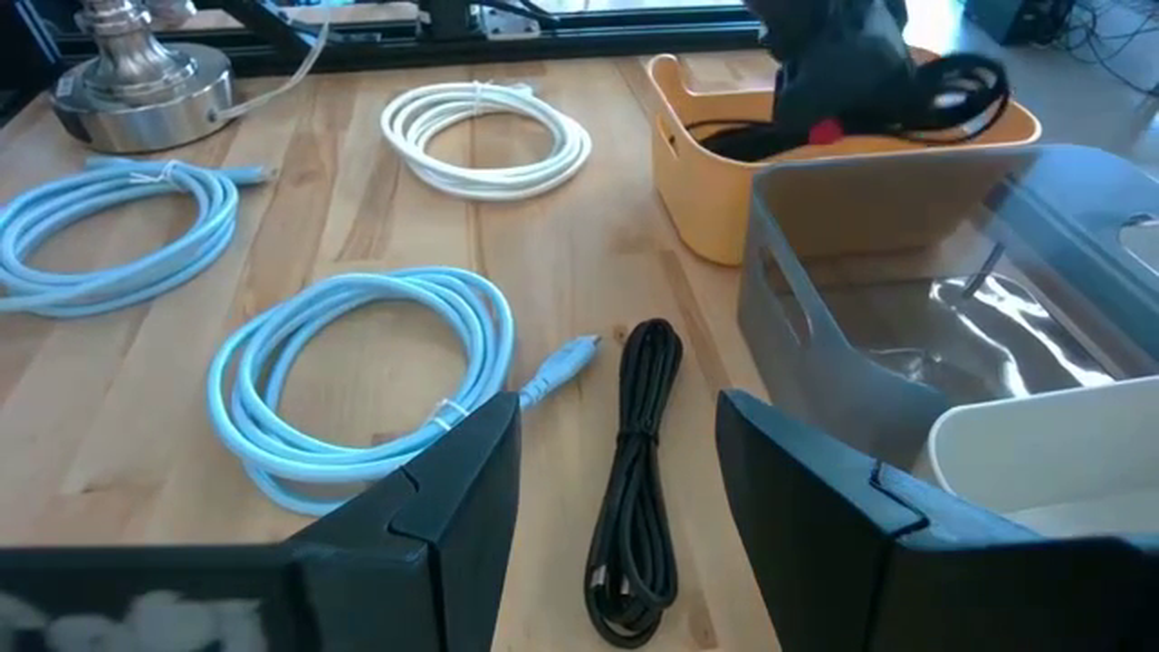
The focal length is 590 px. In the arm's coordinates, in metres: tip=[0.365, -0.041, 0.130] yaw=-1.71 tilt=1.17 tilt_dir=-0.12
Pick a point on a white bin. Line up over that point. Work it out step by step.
White bin: pixel (1047, 455)
Spot straight below the gripper: below the image
Error right in the image ≈ 0.158 m
Error up in the image ≈ 0.055 m
Image right, in the arm's axes = (cos(yaw), sin(yaw)) = (cos(-1.71), sin(-1.71)) = (-0.139, -0.990)
Image up, in the arm's axes = (-sin(yaw), cos(yaw)) = (0.990, -0.139)
Move = error right * image right + error up * image up = 0.158 * (-0.139, -0.990) + 0.055 * (0.990, -0.139) = (0.032, -0.164) m
Target = tip + move = (0.365, -0.041) + (0.032, -0.164) = (0.397, -0.205) m
Length of the move = sqrt(0.032^2 + (-0.164)^2) = 0.167 m
Lined up to begin with (within 0.02 m)? 0.167 >= 0.02, so no
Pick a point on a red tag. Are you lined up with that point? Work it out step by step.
Red tag: pixel (826, 133)
Spot straight below the gripper: below the image
Error right in the image ≈ 0.115 m
Error up in the image ≈ 0.219 m
Image right, in the arm's axes = (cos(yaw), sin(yaw)) = (cos(-1.71), sin(-1.71)) = (-0.139, -0.990)
Image up, in the arm's axes = (-sin(yaw), cos(yaw)) = (0.990, -0.139)
Move = error right * image right + error up * image up = 0.115 * (-0.139, -0.990) + 0.219 * (0.990, -0.139) = (0.201, -0.144) m
Target = tip + move = (0.365, -0.041) + (0.201, -0.144) = (0.566, -0.185) m
Length of the move = sqrt(0.201^2 + (-0.144)^2) = 0.247 m
Lined up (within 0.02 m)? 0.247 >= 0.02, so no
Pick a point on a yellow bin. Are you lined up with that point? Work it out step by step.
Yellow bin: pixel (701, 182)
Spot straight below the gripper: below the image
Error right in the image ≈ 0.053 m
Error up in the image ≈ 0.217 m
Image right, in the arm's axes = (cos(yaw), sin(yaw)) = (cos(-1.71), sin(-1.71)) = (-0.139, -0.990)
Image up, in the arm's axes = (-sin(yaw), cos(yaw)) = (0.990, -0.139)
Move = error right * image right + error up * image up = 0.053 * (-0.139, -0.990) + 0.217 * (0.990, -0.139) = (0.207, -0.083) m
Target = tip + move = (0.365, -0.041) + (0.207, -0.083) = (0.572, -0.124) m
Length of the move = sqrt(0.207^2 + (-0.083)^2) = 0.223 m
Lined up (within 0.02 m)? 0.223 >= 0.02, so no
